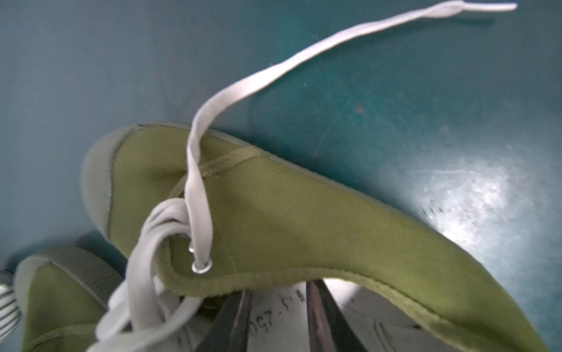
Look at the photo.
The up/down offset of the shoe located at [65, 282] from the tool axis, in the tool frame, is 0.070 metres down.
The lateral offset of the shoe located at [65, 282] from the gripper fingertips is 0.186 metres to the left.
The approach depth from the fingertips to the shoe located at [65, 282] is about 0.049 metres.
